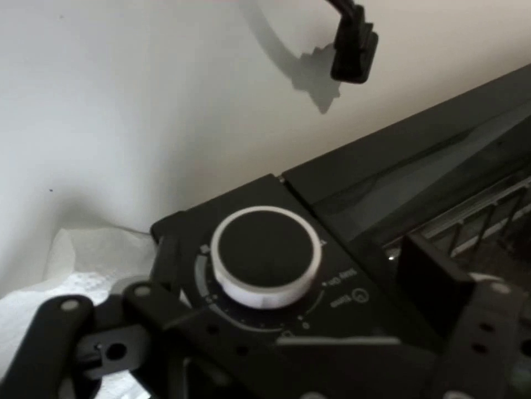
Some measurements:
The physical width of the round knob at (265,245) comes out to 42 millimetres.
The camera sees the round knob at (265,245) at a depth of 160 millimetres.
